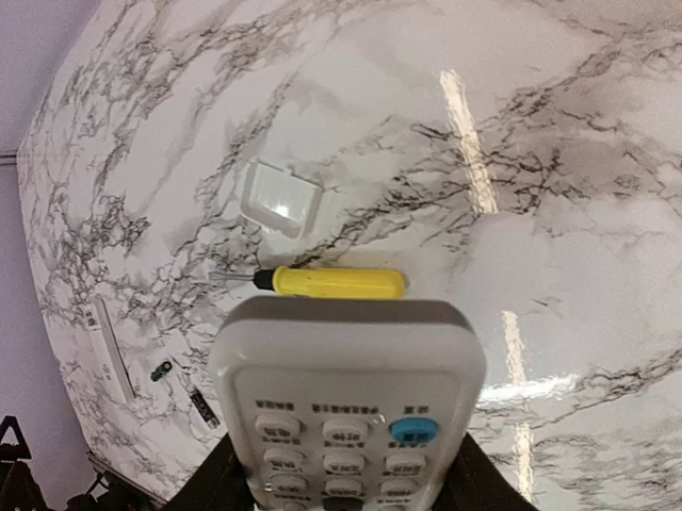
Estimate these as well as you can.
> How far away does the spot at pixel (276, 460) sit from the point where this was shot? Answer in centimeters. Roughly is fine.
7 centimeters.
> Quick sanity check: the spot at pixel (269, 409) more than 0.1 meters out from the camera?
No.
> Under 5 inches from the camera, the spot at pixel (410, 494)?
Yes.
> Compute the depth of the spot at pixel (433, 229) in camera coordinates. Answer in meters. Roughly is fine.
0.19 meters.
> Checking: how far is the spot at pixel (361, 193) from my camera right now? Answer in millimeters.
208 millimeters.
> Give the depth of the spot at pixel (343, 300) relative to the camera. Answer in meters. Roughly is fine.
0.07 meters.
